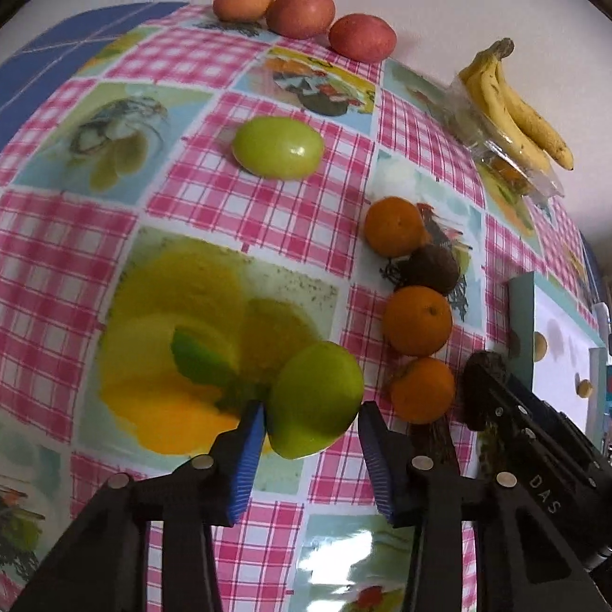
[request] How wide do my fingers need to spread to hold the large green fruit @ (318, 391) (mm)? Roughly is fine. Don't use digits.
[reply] Thirty-five millimetres.
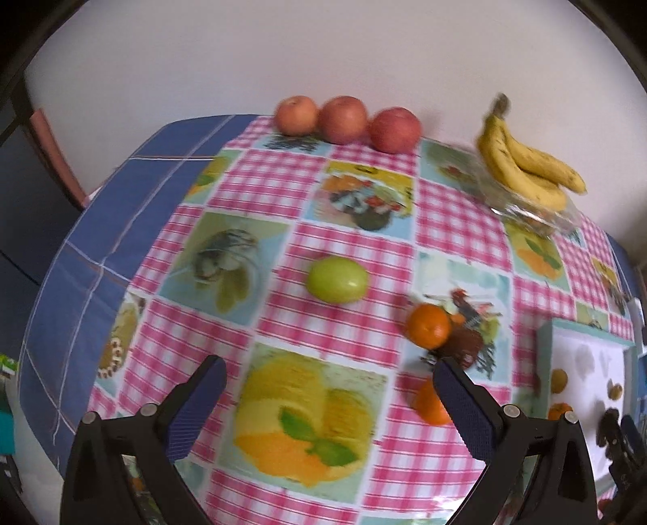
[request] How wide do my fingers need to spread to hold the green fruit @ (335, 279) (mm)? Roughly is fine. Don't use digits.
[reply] Forty-seven millimetres.
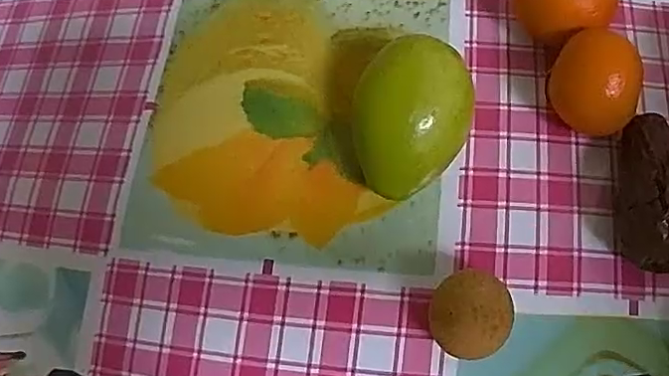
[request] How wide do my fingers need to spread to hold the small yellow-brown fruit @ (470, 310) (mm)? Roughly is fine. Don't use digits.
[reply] Twenty-five millimetres.
